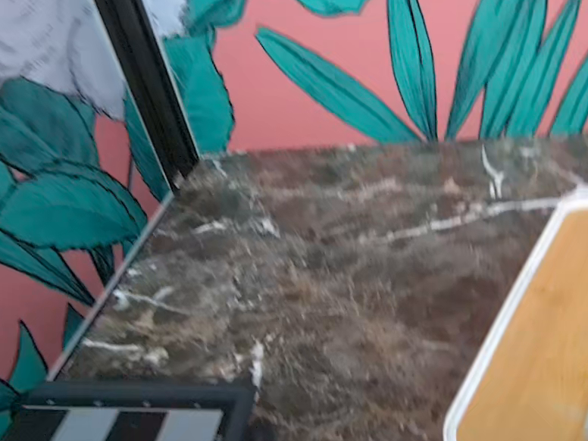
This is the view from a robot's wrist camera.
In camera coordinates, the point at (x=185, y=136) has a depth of 569 mm.
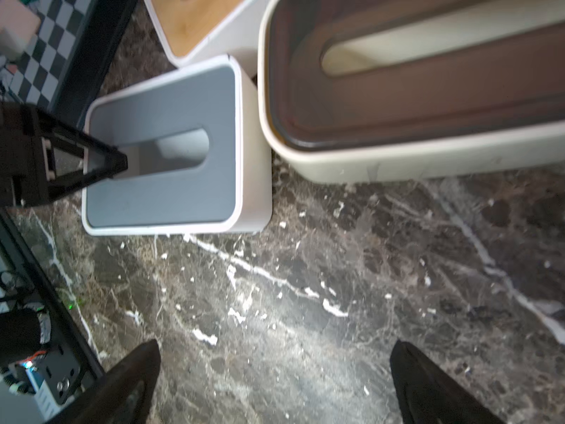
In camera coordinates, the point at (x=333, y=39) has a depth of 145 mm.
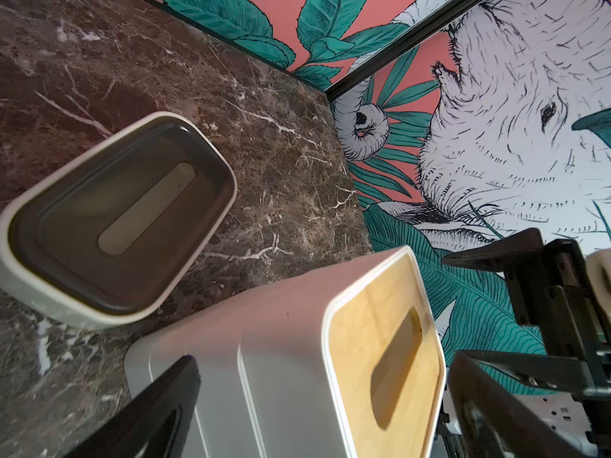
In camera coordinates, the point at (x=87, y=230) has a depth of 214 mm.
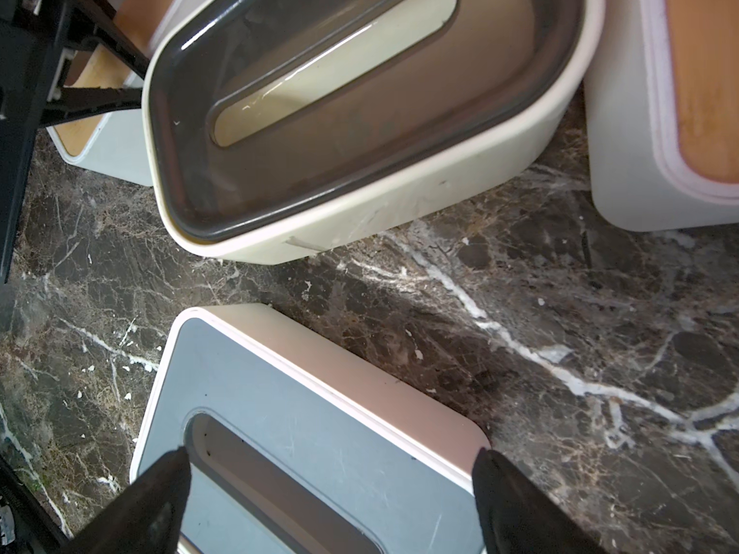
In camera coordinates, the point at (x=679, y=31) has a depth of 115 mm.
